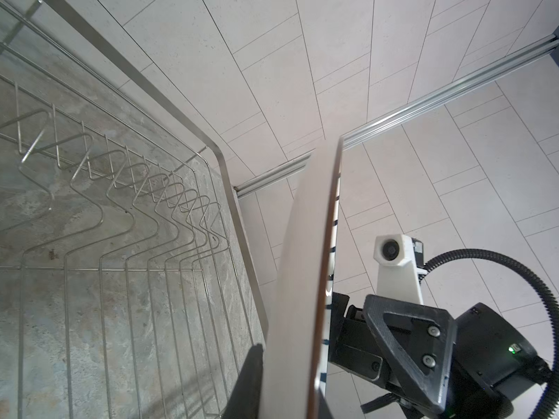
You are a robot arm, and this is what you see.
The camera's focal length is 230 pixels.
farthest of the surface at [497, 224] and the surface at [522, 369] = surface at [497, 224]
farthest of the surface at [186, 351] and the surface at [203, 217] = surface at [203, 217]
farthest of the surface at [278, 304] and the surface at [42, 248] = surface at [42, 248]
range to the surface at [525, 317] (cm) = 56.4
